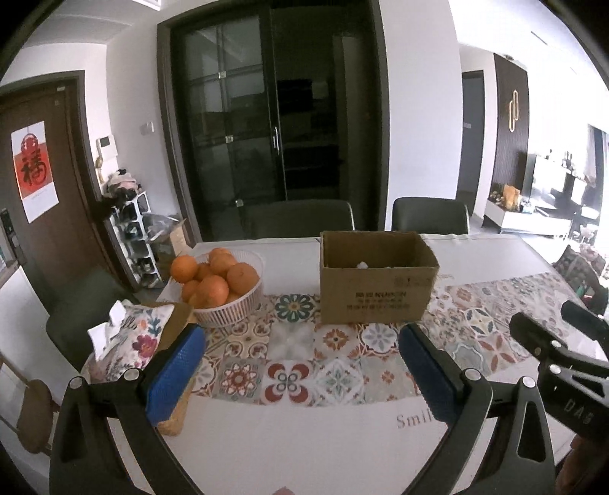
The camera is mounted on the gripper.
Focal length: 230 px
In the real scene, the brown cardboard box at (374,293) and the spot at pixel (438,363) are separated by 372 mm, point to point.
The spot at pixel (337,336) sits 470 mm from the camera.
The distance between the camera and the brown cardboard box at (374,293) comes out to 434 mm.
The camera is separated from the floral tissue pouch at (129,335) by 297 mm.
Measured from the camera, the farther of the spot at pixel (120,373) and the spot at pixel (413,426) is the spot at pixel (413,426).
The spot at pixel (343,291) appears at a camera distance of 437 mm.
The camera is separated from the spot at pixel (158,252) by 1667 mm.
In camera coordinates, the spot at pixel (438,363) has a depth of 74 mm.
